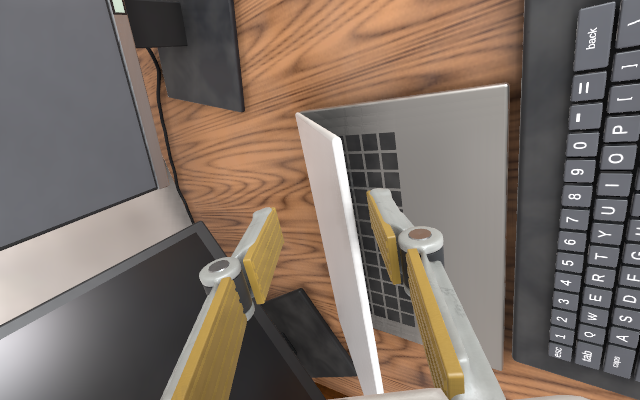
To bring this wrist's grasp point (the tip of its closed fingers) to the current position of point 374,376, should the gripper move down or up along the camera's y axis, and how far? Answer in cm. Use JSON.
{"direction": "down", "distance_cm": 10.6}

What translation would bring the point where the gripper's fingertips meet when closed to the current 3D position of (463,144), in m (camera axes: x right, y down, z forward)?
(0.119, -0.064, 0.092)

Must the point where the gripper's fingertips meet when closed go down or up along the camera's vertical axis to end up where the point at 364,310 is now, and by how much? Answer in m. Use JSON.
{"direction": "down", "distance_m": 0.053}

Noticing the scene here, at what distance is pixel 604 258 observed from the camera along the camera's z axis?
0.231 m

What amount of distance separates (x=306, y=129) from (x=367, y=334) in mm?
165

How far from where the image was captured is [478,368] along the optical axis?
2.94 inches

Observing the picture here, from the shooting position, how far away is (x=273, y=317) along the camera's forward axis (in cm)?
56.3

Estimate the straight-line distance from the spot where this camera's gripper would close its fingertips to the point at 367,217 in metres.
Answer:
0.188

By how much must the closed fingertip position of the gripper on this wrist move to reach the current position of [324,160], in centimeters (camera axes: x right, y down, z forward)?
(0.1, -4.2, 3.0)

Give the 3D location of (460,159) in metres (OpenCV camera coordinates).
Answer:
(0.121, -0.035, 0.270)

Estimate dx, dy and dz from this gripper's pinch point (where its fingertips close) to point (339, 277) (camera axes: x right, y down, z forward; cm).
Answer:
(1.6, 5.5, 11.9)

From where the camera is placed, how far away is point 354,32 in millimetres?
291

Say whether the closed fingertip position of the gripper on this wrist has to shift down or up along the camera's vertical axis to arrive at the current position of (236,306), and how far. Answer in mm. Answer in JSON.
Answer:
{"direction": "down", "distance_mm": 24}

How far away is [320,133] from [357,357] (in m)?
0.228

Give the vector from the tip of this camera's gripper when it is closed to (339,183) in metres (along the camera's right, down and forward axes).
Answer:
(0.008, -0.026, -0.004)

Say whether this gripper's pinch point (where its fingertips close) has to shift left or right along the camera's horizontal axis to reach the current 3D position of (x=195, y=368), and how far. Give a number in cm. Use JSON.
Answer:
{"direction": "left", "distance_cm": 3.5}

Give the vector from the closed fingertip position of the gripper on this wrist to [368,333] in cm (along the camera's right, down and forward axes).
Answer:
(3.0, 7.0, 3.2)

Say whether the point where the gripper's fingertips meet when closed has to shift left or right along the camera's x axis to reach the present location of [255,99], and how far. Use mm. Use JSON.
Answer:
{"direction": "left", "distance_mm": 83}

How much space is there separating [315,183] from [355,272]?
13.1cm

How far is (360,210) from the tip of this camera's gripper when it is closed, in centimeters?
18.8
